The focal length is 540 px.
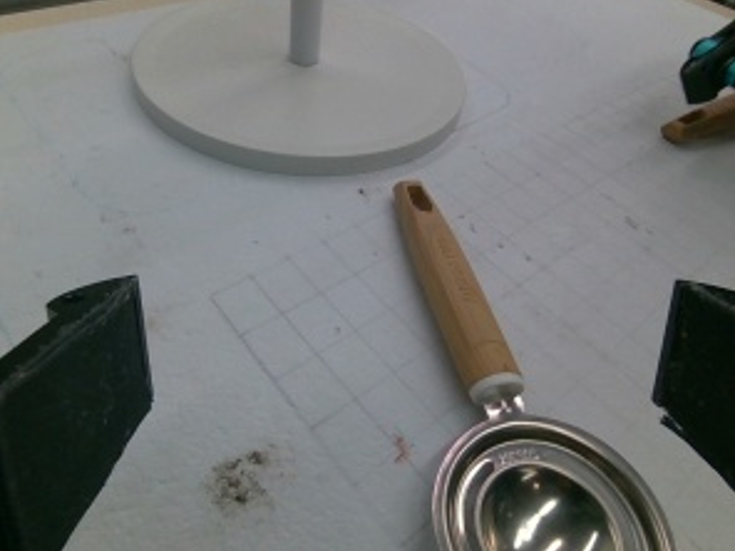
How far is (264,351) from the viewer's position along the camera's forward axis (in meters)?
0.21

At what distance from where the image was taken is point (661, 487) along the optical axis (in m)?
0.20

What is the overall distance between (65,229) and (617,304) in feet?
0.83

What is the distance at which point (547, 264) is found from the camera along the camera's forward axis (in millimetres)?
263

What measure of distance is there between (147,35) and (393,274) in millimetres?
234

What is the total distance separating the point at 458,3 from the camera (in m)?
0.47

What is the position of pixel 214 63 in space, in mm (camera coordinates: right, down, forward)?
(-94, -130, 326)

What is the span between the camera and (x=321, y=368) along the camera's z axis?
8.14 inches

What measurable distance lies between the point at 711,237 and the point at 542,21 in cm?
26.4

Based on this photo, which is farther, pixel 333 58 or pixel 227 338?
pixel 333 58

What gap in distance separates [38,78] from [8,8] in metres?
1.72

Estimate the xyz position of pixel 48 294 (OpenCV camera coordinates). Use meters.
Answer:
(-0.128, 0.007, 0.210)

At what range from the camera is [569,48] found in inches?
17.19

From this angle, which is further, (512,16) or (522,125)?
(512,16)

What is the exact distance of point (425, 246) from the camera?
23.7 cm

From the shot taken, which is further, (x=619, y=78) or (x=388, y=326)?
(x=619, y=78)

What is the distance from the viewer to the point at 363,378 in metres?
0.21

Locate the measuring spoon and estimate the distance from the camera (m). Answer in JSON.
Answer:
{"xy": [473, 333], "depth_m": 0.203}
